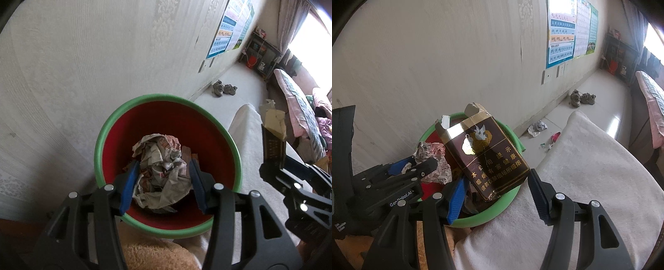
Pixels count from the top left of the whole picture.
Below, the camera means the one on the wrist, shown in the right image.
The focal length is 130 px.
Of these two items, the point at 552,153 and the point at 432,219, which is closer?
the point at 432,219

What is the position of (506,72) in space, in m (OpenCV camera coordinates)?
(0.030, -0.253, 0.428)

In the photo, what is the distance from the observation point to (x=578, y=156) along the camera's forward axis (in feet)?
0.749

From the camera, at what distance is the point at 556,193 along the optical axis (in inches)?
3.06

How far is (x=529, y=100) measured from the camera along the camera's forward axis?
64.8 centimetres

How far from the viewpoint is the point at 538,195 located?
3.30 inches

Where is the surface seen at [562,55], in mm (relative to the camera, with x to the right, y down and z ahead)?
(397, -518, 584)

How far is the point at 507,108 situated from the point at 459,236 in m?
0.517

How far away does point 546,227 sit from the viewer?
166 millimetres

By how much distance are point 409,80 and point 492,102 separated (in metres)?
0.317

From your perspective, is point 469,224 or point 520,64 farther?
point 520,64

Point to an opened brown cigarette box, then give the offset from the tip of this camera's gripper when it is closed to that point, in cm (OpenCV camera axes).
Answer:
[487, 157], offset (-1.0, -2.1, -2.2)

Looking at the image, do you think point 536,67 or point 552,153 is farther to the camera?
point 536,67

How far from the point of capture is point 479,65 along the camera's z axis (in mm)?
342

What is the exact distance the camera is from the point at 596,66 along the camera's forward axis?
125.0 centimetres

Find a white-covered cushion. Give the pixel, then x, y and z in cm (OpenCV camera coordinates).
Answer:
(581, 176), at (16.3, 7.2, 20.5)

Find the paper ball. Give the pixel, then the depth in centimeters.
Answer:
(443, 171), 18.9 centimeters

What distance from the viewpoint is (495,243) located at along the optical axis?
0.160 m

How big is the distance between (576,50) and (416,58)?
102.3 cm

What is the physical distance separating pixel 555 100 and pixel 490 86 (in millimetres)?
652
